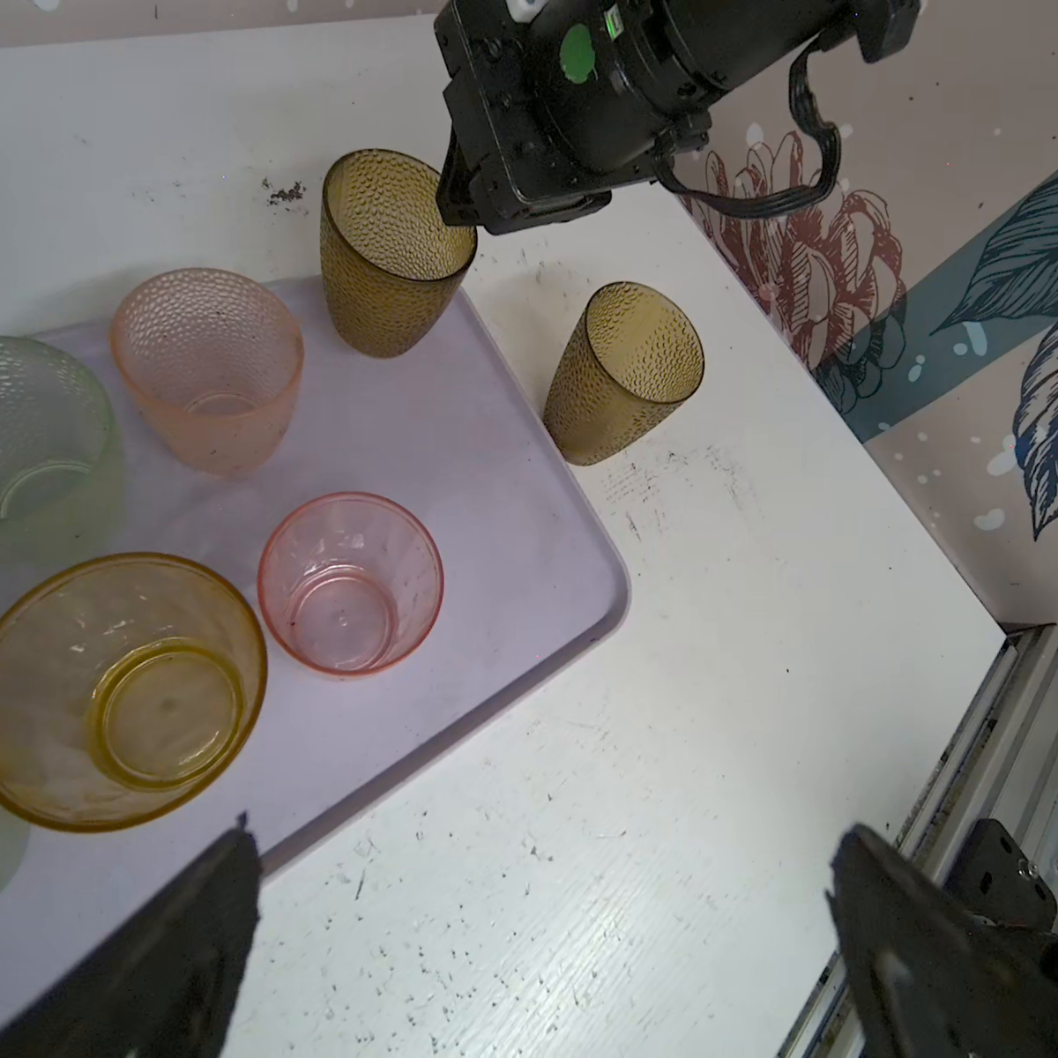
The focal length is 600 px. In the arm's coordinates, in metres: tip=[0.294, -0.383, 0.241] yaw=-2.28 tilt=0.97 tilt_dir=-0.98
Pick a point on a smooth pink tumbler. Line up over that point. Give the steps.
Smooth pink tumbler: pixel (350, 563)
Spot straight below the gripper: (364, 838)
Gap right in the image: about -0.023 m
Gap up in the image: about 0.122 m
Image right, in the arm's axes = (cos(yaw), sin(yaw)) = (cos(-2.28), sin(-2.28)) = (-0.651, -0.759)
Image up, in the arm's axes = (-sin(yaw), cos(yaw)) = (0.759, -0.651)
Move = gap right * image right + gap up * image up = -0.023 * (-0.651, -0.759) + 0.122 * (0.759, -0.651) = (0.108, -0.062) m
Goal = tip + move = (0.294, -0.383) + (0.108, -0.062) = (0.402, -0.445) m
Length of the move = sqrt(0.108^2 + (-0.062)^2) = 0.125 m
Lined up before moving (within 0.02 m)? 0.125 >= 0.02, so no
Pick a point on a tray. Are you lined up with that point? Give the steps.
Tray: pixel (420, 428)
Spot straight below the gripper: (364, 838)
Gap right in the image: about 0.007 m
Gap up in the image: about 0.213 m
Image right, in the arm's axes = (cos(yaw), sin(yaw)) = (cos(-2.28), sin(-2.28)) = (-0.651, -0.759)
Image up, in the arm's axes = (-sin(yaw), cos(yaw)) = (0.759, -0.651)
Move = gap right * image right + gap up * image up = 0.007 * (-0.651, -0.759) + 0.213 * (0.759, -0.651) = (0.157, -0.144) m
Goal = tip + move = (0.294, -0.383) + (0.157, -0.144) = (0.451, -0.527) m
Length of the move = sqrt(0.157^2 + (-0.144)^2) = 0.213 m
Lined up (within 0.02 m)? 0.213 >= 0.02, so no
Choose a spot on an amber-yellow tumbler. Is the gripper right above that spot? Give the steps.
Amber-yellow tumbler: pixel (398, 218)
Spot straight below the gripper: (364, 838)
Gap right in the image: about -0.027 m (as if seen from straight overhead; perspective puts the point's pixel right of the landing spot)
Gap up in the image: about 0.277 m
Image right, in the arm's axes = (cos(yaw), sin(yaw)) = (cos(-2.28), sin(-2.28)) = (-0.651, -0.759)
Image up, in the arm's axes = (-sin(yaw), cos(yaw)) = (0.759, -0.651)
Move = gap right * image right + gap up * image up = -0.027 * (-0.651, -0.759) + 0.277 * (0.759, -0.651) = (0.228, -0.160) m
Goal = tip + move = (0.294, -0.383) + (0.228, -0.160) = (0.522, -0.543) m
Length of the move = sqrt(0.228^2 + (-0.160)^2) = 0.279 m
Lined up (within 0.02 m)? 0.279 >= 0.02, so no
